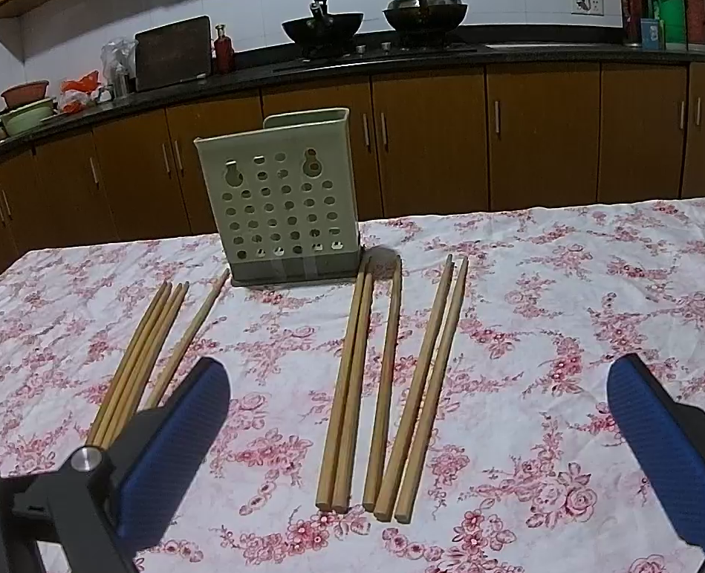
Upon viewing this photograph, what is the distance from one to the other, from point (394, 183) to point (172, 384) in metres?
1.357

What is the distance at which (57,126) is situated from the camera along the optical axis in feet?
5.187

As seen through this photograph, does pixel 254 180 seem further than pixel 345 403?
Yes

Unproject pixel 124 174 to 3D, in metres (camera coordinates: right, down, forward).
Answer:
(-0.941, -0.421, 1.653)

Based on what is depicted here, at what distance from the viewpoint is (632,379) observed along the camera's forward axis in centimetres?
9.7

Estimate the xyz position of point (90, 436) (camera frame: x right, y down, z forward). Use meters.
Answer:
(-0.189, 0.110, 0.274)

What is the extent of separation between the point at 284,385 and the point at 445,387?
108 millimetres

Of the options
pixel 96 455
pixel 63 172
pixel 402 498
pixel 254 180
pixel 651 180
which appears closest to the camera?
pixel 96 455

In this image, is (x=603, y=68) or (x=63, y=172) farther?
(x=63, y=172)

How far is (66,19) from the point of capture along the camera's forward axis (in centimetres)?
186.2

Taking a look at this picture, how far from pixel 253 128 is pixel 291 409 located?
1422mm

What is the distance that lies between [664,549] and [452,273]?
298 mm

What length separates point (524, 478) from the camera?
0.213m

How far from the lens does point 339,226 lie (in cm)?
40.7

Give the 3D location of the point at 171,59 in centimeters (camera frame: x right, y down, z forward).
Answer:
(-91.7, -105.0, 189.0)

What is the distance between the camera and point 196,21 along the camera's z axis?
71.61 inches

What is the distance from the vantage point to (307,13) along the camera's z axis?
179.0 cm

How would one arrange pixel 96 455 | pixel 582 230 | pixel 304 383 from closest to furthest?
pixel 96 455, pixel 304 383, pixel 582 230

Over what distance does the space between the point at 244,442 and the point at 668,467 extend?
0.239m

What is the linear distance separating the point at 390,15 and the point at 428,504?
171.9 centimetres

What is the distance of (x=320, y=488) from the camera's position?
0.746 feet

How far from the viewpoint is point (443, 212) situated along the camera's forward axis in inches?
63.43

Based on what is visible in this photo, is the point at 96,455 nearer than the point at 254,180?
Yes
